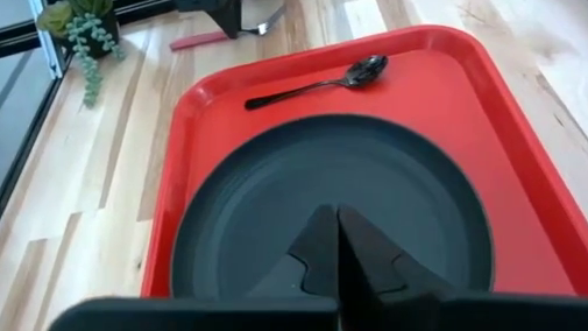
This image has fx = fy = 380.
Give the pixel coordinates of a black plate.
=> 324,168
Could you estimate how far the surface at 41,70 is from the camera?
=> 62.3 cm
